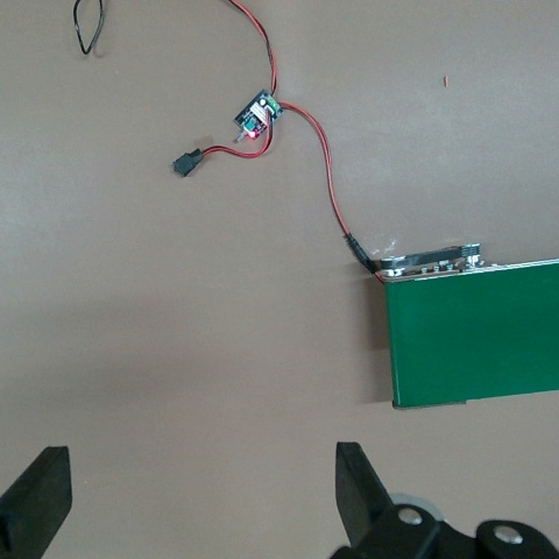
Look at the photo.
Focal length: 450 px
What forward distance along the gripper's pointing direction separates the fingertips from the black connector at (188,162)? No need to be exact.
Roughly 16 inches.
Is the black connector at (188,162) left or right of the robot hand?
Left.
For the tool to point directly at the black connector at (188,162), does it move up or down in the camera picture?
Up.
